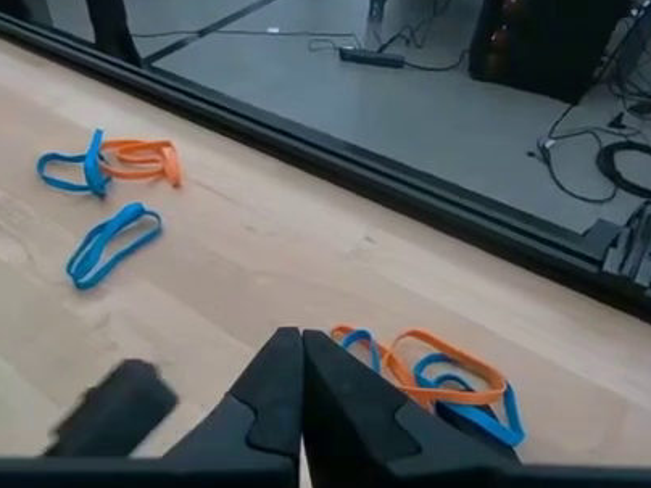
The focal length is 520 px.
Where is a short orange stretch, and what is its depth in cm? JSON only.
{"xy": [448, 393], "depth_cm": 25.8}
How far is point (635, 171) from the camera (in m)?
1.72
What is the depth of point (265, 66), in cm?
227.1
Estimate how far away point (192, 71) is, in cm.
226.2
